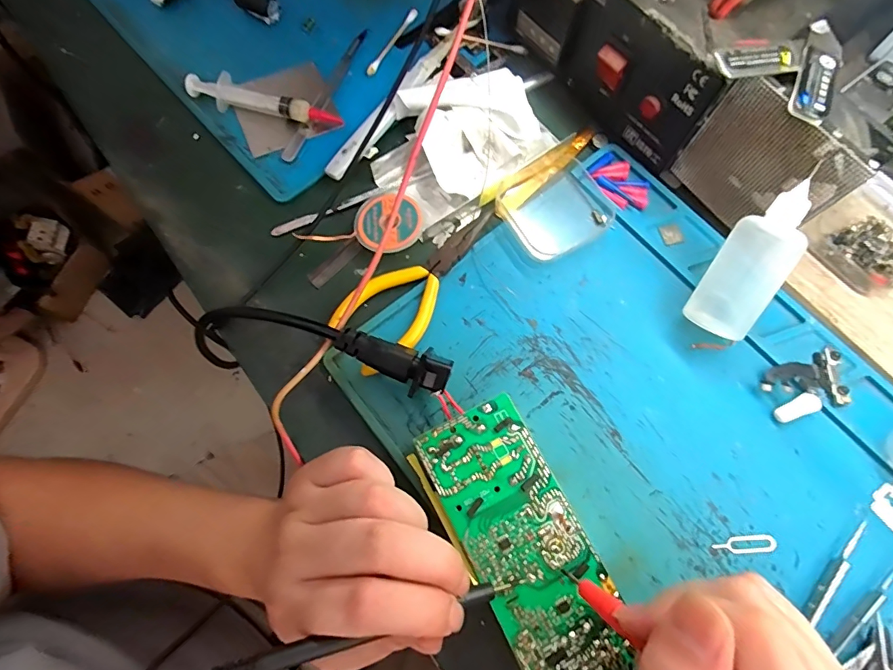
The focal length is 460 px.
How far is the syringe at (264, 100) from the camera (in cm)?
31.7
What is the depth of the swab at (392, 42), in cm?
34.8
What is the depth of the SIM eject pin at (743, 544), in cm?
24.0
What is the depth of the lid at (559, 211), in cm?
29.9
